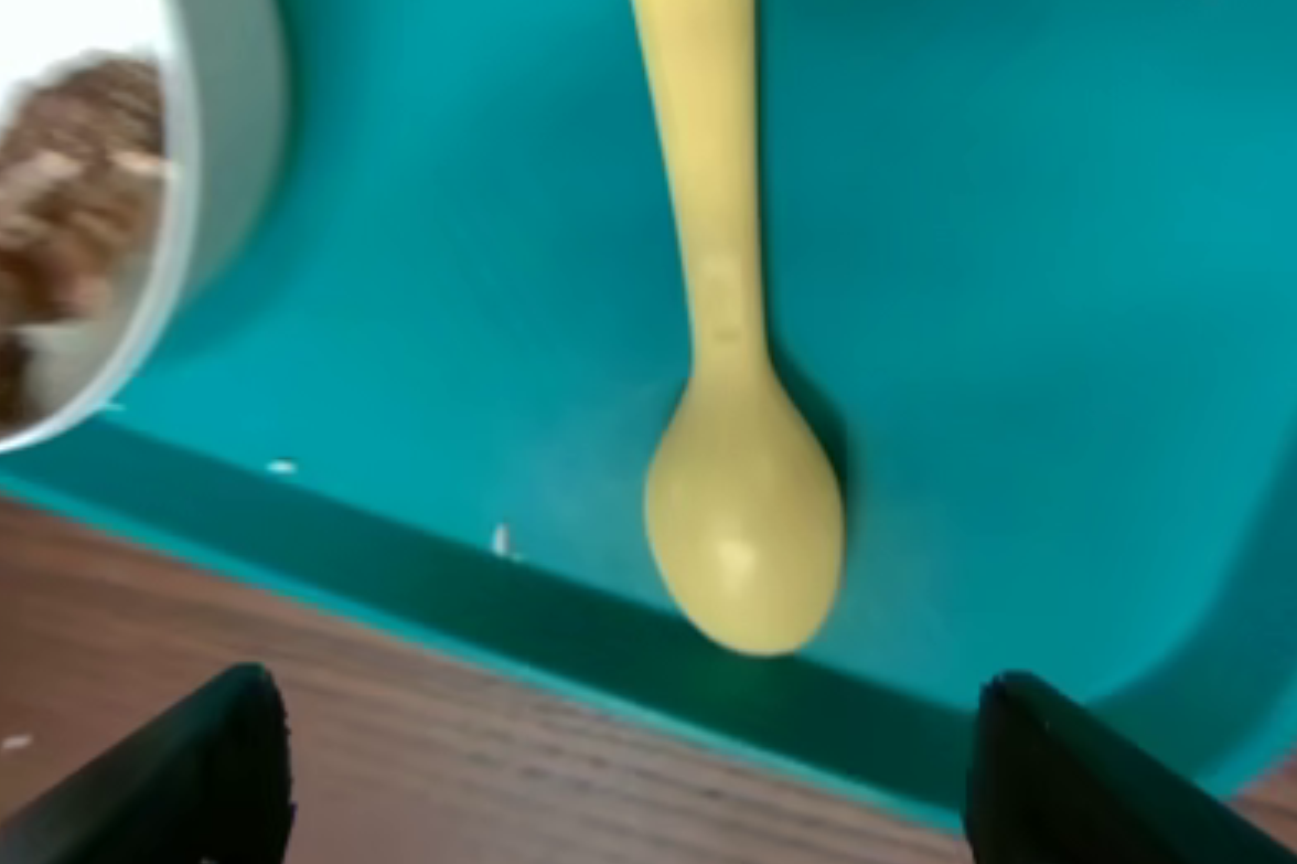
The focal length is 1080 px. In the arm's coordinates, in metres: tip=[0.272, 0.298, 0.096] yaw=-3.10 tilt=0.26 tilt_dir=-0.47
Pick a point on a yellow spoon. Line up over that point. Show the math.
Yellow spoon: pixel (742, 501)
Going straight down, the gripper lands at: (748, 389)
Gap right in the picture ~ 0.000 m
Gap up in the picture ~ -0.018 m
Picture right, in the arm's axes = (cos(yaw), sin(yaw)) = (cos(-3.10), sin(-3.10)) = (-0.999, -0.042)
Picture up, in the arm's axes = (-sin(yaw), cos(yaw)) = (0.042, -0.999)
Move = gap right * picture right + gap up * picture up = 0.000 * (-0.999, -0.042) + (-0.018) * (0.042, -0.999) = (-0.001, 0.018) m
New position = tip + move = (0.272, 0.298) + (-0.001, 0.018) = (0.271, 0.316) m
Length of the move = sqrt((-0.001)**2 + 0.018**2) = 0.018 m
Lined up before the move (within 0.02 m)? 0.018 < 0.02, so yes
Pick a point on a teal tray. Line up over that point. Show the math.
Teal tray: pixel (1182, 220)
Going straight down, the gripper lands at: (748, 389)
Gap right in the picture ~ 0.064 m
Gap up in the picture ~ 0.030 m
Picture right, in the arm's axes = (cos(yaw), sin(yaw)) = (cos(-3.10), sin(-3.10)) = (-0.999, -0.042)
Picture up, in the arm's axes = (-sin(yaw), cos(yaw)) = (0.042, -0.999)
Move = gap right * picture right + gap up * picture up = 0.064 * (-0.999, -0.042) + 0.030 * (0.042, -0.999) = (-0.063, -0.033) m
New position = tip + move = (0.272, 0.298) + (-0.063, -0.033) = (0.209, 0.265) m
Length of the move = sqrt((-0.063)**2 + (-0.033)**2) = 0.071 m
Lined up before the move (within 0.02 m)? 0.071 >= 0.02, so no
